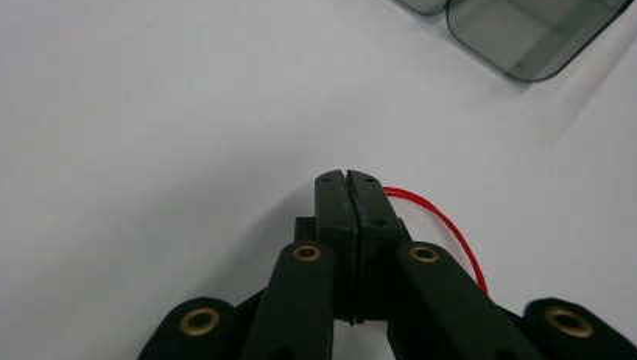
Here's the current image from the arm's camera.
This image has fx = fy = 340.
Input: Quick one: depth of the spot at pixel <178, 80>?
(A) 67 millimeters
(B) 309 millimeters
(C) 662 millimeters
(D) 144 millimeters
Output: (D) 144 millimeters
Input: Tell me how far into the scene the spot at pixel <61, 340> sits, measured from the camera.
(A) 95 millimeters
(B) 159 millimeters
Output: (A) 95 millimeters
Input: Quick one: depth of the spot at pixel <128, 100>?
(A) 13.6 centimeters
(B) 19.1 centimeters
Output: (A) 13.6 centimeters
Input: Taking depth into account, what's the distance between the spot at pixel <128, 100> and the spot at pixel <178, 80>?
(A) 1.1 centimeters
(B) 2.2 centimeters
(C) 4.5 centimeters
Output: (B) 2.2 centimeters
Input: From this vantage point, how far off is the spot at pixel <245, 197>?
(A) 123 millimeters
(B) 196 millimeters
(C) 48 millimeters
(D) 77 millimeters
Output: (A) 123 millimeters
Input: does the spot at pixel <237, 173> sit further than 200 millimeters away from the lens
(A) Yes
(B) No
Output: (B) No
